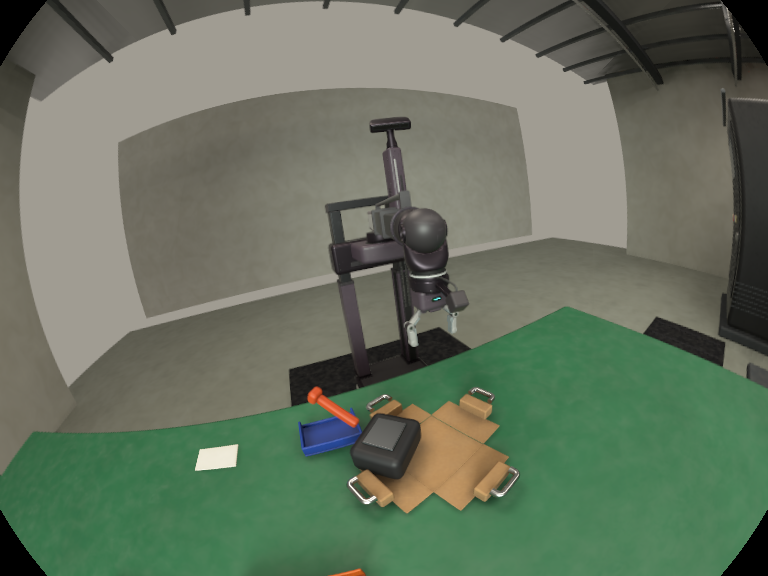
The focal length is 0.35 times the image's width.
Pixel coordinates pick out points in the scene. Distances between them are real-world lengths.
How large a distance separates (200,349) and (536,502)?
3.826 meters

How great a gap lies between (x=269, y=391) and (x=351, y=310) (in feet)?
3.933

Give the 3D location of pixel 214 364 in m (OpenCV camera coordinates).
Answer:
(-1.929, 0.871, 2.533)

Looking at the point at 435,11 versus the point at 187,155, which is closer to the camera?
the point at 435,11

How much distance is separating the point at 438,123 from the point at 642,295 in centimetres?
632.8

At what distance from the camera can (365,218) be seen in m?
6.248

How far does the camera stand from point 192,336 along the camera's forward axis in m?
3.409

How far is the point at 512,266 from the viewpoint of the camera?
4.735 meters

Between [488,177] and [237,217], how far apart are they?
6943mm

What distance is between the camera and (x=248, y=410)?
178.2 cm

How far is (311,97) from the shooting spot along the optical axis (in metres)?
5.069

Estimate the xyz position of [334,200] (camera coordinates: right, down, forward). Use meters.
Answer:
(-1.148, -2.029, 5.899)

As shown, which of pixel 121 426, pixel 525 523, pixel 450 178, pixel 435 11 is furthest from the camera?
pixel 450 178

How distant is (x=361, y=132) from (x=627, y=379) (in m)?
6.693

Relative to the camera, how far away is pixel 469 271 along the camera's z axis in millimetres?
4798

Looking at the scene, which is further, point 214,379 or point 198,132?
point 198,132

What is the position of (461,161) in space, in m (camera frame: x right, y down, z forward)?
(2.188, -3.572, 6.751)

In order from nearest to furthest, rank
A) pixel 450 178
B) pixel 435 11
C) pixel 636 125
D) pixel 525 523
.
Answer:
pixel 525 523 → pixel 435 11 → pixel 636 125 → pixel 450 178

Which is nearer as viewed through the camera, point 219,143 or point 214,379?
point 214,379

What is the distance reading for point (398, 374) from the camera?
1.662 meters

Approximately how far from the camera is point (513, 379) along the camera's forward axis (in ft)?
1.961

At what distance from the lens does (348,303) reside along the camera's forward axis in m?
1.524

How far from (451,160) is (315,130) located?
370.0 cm
